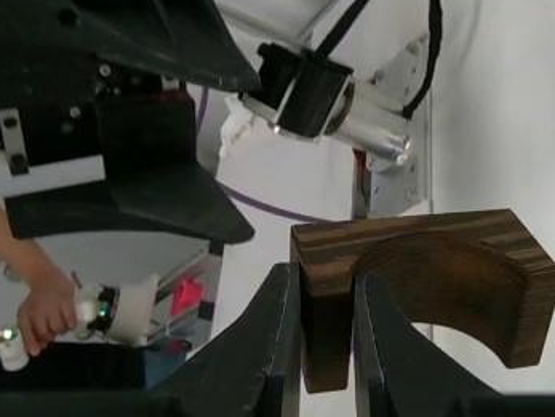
Input: For this image, is the spot at pixel (66, 5) less than 17 inches away from the camera? Write 1 for yes and 0 for no.
Output: 1
Input: For this image, is the spot at pixel (98, 35) less than 5 inches away from the camera? Write 1 for yes and 0 for no.
Output: 0
Input: For this image, is the spot at pixel (487, 216) less than 10 inches away from the camera? Write 1 for yes and 0 for no.
Output: 1
Input: For this image, is the spot at pixel (376, 258) less than 10 inches away from the camera? Write 1 for yes and 0 for no.
Output: 1
Input: For this image, is the spot at pixel (51, 139) less than 28 inches away from the camera? Write 1 for yes and 0 for no.
Output: 1
